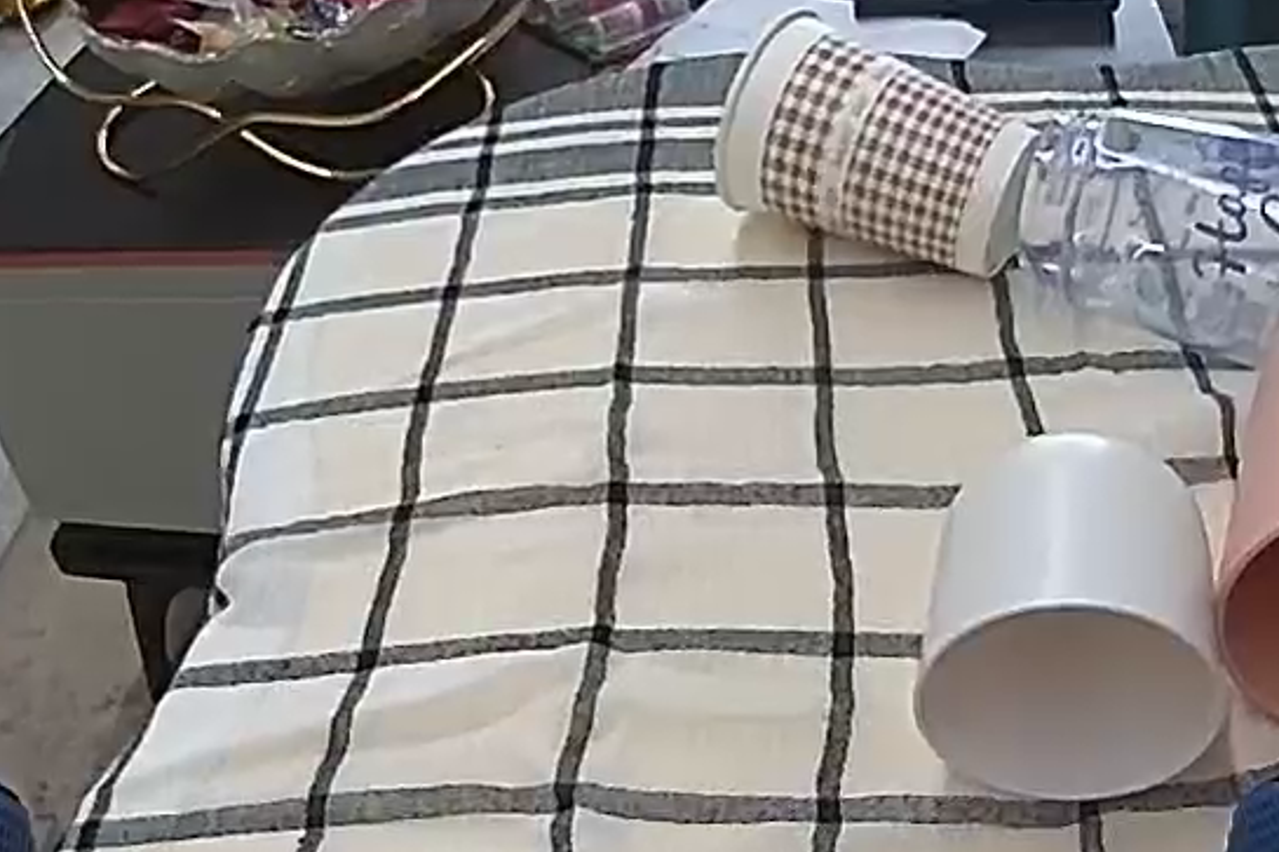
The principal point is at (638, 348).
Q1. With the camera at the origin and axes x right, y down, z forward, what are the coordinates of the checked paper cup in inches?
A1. [2.9, -2.4, 17.5]

